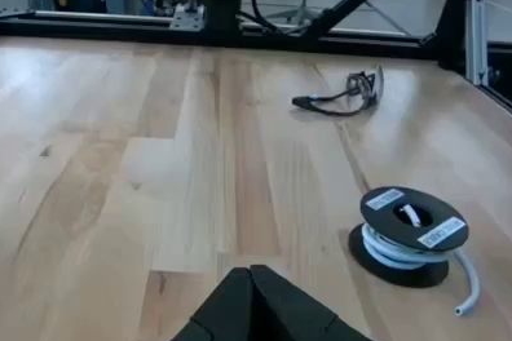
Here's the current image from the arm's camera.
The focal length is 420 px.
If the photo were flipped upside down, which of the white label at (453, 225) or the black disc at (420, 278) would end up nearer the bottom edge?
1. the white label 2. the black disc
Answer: 1
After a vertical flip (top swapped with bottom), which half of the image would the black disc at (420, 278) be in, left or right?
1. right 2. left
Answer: 1
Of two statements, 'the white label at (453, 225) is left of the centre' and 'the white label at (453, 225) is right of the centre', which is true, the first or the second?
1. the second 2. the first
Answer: 1
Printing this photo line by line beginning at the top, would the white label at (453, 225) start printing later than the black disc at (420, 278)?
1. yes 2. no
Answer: 2
